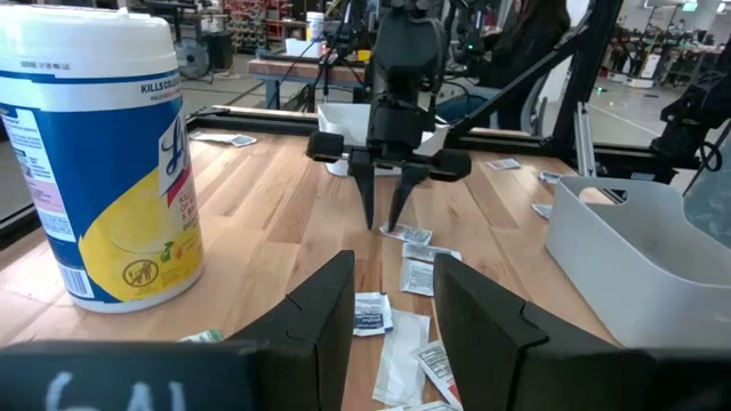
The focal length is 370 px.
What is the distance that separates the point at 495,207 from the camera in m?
0.521

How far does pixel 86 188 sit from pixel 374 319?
0.229m

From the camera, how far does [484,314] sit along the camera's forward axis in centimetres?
7.3

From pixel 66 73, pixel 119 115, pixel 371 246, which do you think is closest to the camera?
pixel 66 73

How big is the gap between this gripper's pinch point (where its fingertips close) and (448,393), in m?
0.185

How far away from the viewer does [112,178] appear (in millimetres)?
244

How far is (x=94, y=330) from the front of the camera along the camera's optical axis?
279 mm

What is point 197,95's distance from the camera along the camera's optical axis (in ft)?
11.464

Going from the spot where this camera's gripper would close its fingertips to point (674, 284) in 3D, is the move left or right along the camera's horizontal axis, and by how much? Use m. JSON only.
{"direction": "right", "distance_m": 0.204}

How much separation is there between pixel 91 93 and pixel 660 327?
420 mm

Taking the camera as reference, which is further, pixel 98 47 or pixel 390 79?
pixel 390 79

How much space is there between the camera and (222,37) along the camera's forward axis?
400.9 cm

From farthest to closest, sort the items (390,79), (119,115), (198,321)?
(390,79) > (198,321) > (119,115)

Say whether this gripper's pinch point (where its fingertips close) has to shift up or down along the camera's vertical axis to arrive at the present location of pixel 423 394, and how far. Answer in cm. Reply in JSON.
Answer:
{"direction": "down", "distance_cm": 10.8}

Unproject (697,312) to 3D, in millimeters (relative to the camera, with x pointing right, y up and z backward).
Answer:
(232, -73, -259)

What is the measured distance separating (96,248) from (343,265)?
0.252m

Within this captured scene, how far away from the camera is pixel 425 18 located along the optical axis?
1.192ft

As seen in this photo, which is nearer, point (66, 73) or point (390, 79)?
point (66, 73)

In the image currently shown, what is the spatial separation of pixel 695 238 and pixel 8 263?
2.196 feet

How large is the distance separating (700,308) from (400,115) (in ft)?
0.939

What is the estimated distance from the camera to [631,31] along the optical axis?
409.1 centimetres

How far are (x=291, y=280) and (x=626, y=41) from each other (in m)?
5.196

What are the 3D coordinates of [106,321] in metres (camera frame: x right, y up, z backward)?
(-0.206, -0.088, -0.288)

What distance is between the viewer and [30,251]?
35.7 centimetres

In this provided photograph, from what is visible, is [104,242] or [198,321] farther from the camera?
[198,321]

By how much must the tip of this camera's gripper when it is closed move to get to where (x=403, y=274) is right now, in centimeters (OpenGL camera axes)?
(2.5, -4.6, -25.9)

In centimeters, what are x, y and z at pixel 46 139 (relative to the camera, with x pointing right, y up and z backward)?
(-19.6, 4.2, -22.3)
